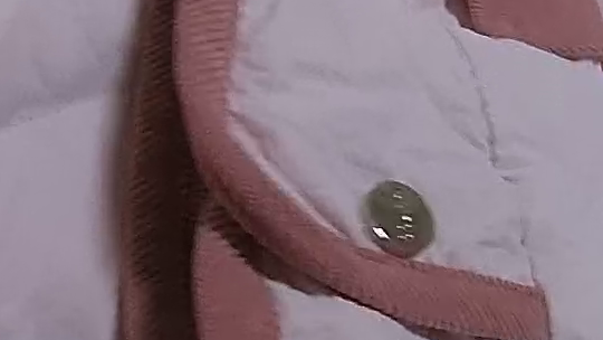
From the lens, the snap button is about 13 cm away.
